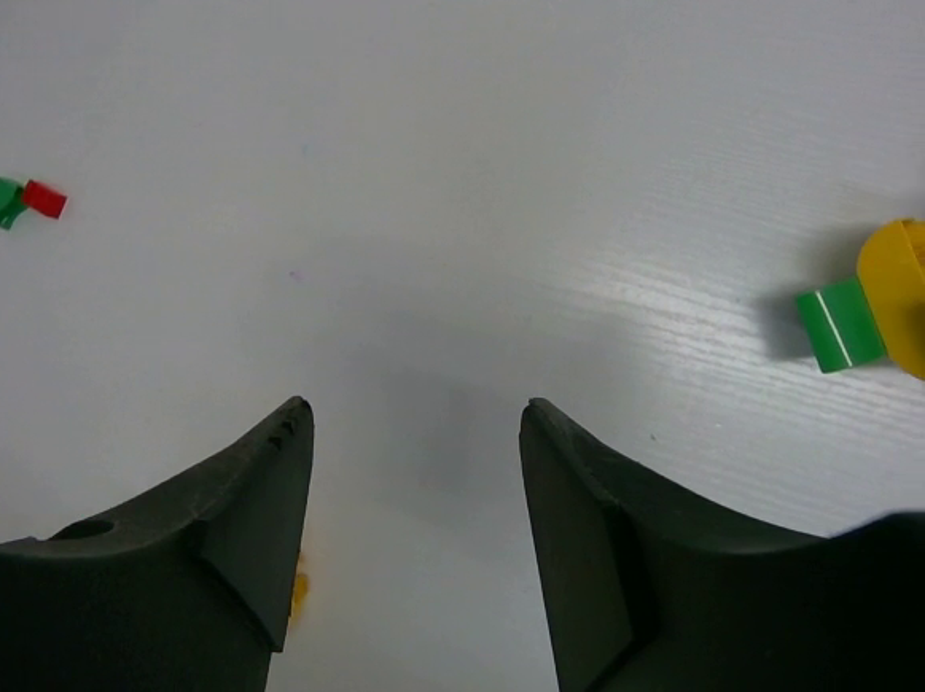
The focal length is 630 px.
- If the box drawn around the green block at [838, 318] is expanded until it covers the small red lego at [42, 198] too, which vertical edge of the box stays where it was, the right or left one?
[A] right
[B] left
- A
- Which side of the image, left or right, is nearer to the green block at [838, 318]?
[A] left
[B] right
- B
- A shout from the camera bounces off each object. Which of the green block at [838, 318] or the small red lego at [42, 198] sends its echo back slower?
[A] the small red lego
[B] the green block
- A
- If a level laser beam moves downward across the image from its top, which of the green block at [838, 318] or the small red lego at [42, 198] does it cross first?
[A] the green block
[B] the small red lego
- B
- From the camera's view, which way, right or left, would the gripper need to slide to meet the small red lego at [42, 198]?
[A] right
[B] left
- B
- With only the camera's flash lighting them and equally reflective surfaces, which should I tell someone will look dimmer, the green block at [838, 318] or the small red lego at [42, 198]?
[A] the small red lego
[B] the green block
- A
